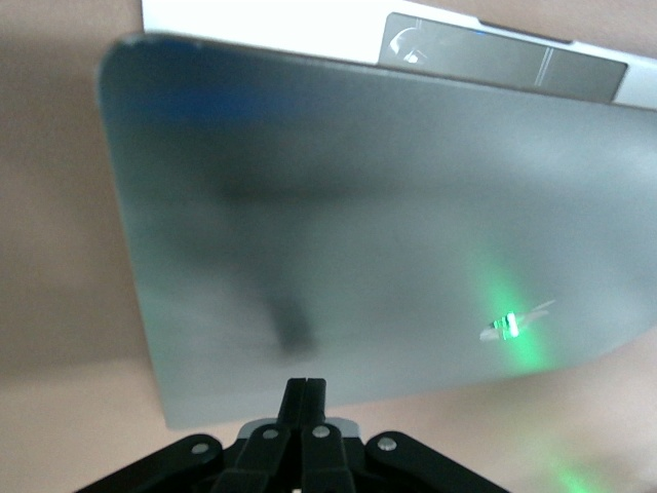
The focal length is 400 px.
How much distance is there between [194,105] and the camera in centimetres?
13.1

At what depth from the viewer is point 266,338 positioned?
198mm

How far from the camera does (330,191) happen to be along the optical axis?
16.1 centimetres

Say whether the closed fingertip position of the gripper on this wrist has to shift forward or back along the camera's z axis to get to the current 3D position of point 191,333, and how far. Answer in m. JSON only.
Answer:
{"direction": "forward", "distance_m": 0.019}

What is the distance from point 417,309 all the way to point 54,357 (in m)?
0.177

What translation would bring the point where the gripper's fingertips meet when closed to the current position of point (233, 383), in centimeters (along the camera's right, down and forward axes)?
(-4.2, 0.8, 4.6)

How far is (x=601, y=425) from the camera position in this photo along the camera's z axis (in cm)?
40.3

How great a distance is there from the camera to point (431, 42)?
16.2 centimetres

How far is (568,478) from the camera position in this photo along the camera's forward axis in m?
0.446

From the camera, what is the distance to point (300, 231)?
0.167 m

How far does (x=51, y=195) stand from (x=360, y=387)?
189mm

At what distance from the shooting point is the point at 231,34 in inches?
5.44

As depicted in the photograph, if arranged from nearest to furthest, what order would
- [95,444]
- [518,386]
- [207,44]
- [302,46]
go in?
1. [207,44]
2. [302,46]
3. [95,444]
4. [518,386]

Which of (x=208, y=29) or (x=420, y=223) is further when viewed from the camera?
(x=420, y=223)

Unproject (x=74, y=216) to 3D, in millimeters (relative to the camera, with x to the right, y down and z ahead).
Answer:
(-100, -14, 153)

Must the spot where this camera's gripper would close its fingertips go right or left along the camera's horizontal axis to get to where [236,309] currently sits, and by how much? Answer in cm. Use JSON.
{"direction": "left", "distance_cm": 3.3}

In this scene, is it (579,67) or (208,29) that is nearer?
(208,29)

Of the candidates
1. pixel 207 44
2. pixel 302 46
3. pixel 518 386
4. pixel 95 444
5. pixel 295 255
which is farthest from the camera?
pixel 518 386

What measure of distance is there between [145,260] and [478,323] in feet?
0.619

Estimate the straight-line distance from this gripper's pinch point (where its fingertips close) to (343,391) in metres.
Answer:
0.084

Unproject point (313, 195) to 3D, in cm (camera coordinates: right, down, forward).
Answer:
(-0.7, -2.2, 16.0)

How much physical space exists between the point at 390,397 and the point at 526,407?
0.147 meters

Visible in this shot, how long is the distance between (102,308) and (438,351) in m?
0.187

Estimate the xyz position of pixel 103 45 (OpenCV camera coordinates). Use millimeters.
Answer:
(-76, -68, 131)

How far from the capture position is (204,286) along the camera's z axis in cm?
17.0

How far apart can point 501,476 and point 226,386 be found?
319 mm

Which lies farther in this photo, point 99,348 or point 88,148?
point 99,348
